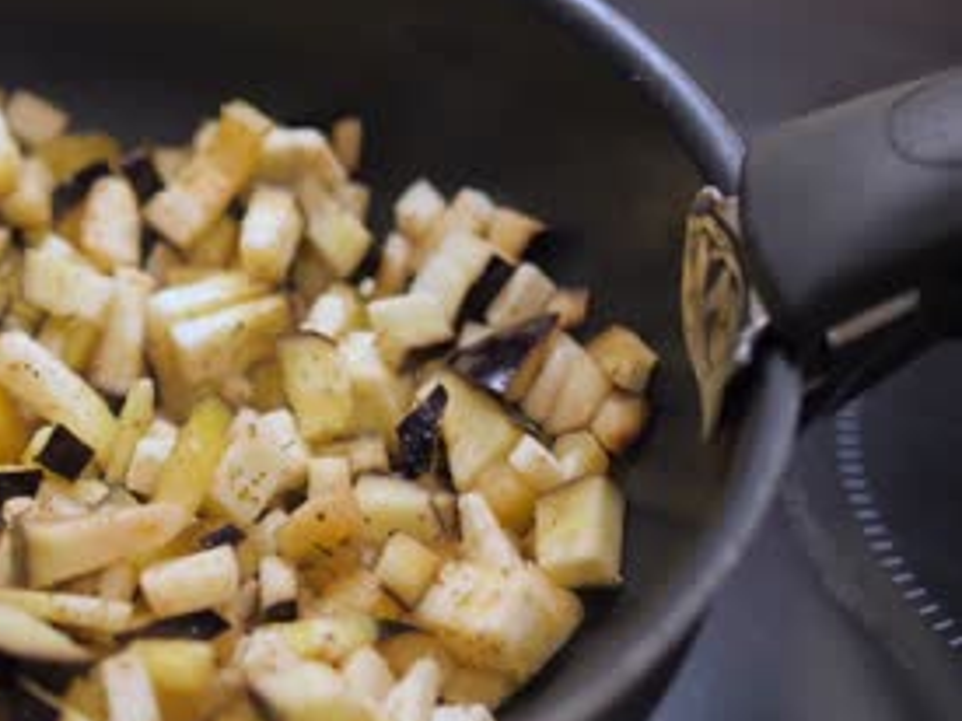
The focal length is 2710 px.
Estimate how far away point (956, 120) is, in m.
0.39
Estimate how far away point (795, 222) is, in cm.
39.1
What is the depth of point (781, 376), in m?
0.40
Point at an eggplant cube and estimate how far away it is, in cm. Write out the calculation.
Pixel: (498, 617)
Endpoints: (421, 603), (571, 631)
Size in the image = √((571 - 421)² + (631 - 603)²) = 153 px
Real size ≈ 2.4 cm
Distance from the camera = focal length · real size / size in the image = 2710 · 2.4 / 153 = 42.5 cm
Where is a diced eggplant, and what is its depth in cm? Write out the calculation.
Pixel: (96, 540)
Endpoints: (26, 554), (190, 516)
Size in the image = √((190 - 26)² + (554 - 516)²) = 168 px
Real size ≈ 2.7 cm
Distance from the camera = focal length · real size / size in the image = 2710 · 2.7 / 168 = 43.6 cm
